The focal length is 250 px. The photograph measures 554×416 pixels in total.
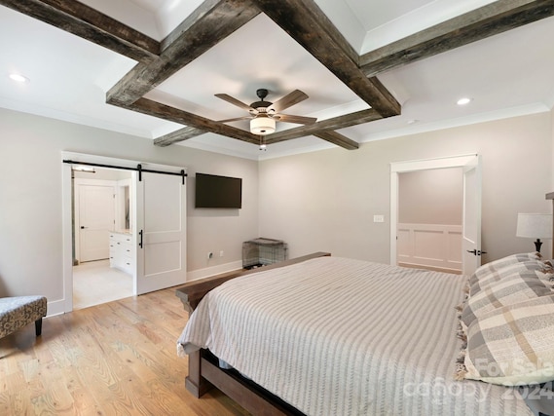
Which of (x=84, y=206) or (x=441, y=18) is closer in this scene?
(x=441, y=18)

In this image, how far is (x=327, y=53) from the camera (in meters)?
1.65

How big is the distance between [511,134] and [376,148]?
1.57m

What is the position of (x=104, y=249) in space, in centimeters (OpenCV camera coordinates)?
(-442, 107, 614)

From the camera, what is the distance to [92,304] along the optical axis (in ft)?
10.9

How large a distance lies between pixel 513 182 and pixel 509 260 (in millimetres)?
2009

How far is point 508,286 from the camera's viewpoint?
1328 mm

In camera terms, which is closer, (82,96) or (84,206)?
(82,96)

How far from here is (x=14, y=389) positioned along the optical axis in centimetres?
175

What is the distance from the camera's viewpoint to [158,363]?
2.13 metres

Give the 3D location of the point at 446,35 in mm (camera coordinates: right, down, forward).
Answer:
(1027, -1055, 1593)

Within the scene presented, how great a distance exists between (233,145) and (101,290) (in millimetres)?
3379

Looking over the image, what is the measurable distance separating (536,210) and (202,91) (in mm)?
3977

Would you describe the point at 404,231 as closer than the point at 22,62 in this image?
No

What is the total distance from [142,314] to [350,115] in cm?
351

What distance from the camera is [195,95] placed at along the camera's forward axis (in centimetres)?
261

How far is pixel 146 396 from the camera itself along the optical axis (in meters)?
1.77

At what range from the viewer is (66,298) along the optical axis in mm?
3102

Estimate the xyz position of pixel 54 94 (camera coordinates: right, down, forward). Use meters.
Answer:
(-2.40, -1.21, 2.55)

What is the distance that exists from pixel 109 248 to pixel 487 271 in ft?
22.3

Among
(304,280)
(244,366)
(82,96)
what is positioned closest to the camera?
(244,366)

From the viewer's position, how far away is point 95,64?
2.03 m

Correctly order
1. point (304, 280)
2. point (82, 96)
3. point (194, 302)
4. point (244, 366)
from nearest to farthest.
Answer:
point (244, 366) → point (194, 302) → point (304, 280) → point (82, 96)
